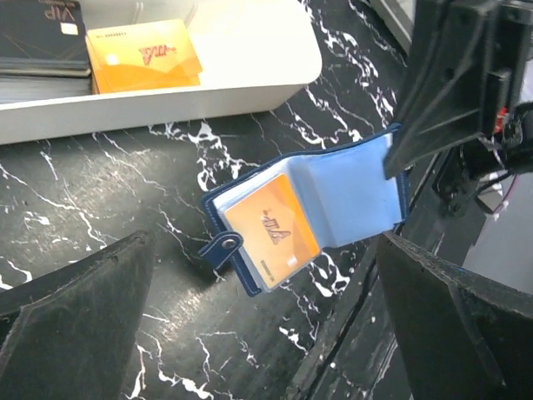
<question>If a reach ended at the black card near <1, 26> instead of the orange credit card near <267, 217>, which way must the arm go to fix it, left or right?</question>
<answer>Right</answer>
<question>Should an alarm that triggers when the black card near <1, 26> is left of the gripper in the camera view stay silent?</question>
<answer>No</answer>
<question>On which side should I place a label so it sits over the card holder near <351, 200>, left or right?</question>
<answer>Right</answer>
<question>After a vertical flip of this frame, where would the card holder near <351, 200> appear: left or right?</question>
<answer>Right</answer>
